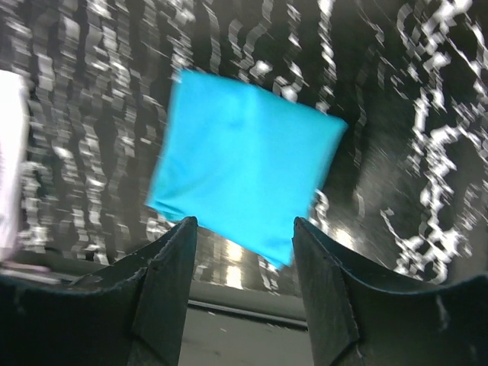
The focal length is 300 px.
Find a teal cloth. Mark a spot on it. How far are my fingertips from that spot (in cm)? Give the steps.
Where the fingertips would meet: at (243, 225), depth ≈ 14.9 cm
Teal cloth: at (246, 156), depth ≈ 33.9 cm
Ahead = object depth - fingertip depth = 33.9 - 14.9 = 19.0 cm
Right of the fingertips ≈ 0.1 cm
Down from the fingertips ≈ -5.3 cm
Straight-line distance = √(ahead² + right² + down²) = √(19.0² + 0.1² + (-5.3)²) = 19.7 cm
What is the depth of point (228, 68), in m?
0.38
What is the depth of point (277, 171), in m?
0.32
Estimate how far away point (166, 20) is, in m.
0.39
